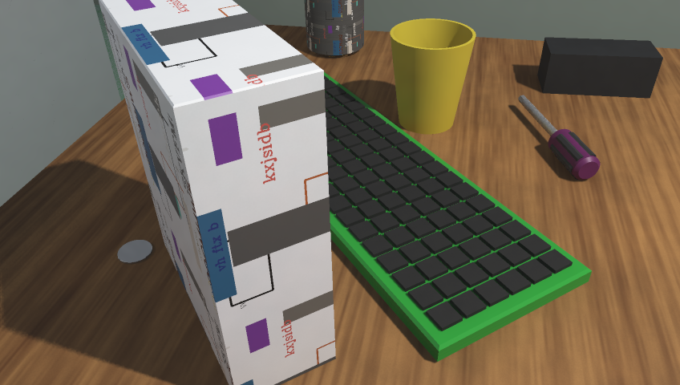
- How wide is the block located at (599, 67) where the fingers would close on it in inches?
- 2.4in
- Between the coin and the block located at (599, 67), what's closest to the camera?
- the coin
- how far apart the coin located at (135, 252) and the screwdriver located at (566, 146)
(in inches)
- 14.5in
- please estimate depth for the screwdriver
(in inches)
- 19.4in
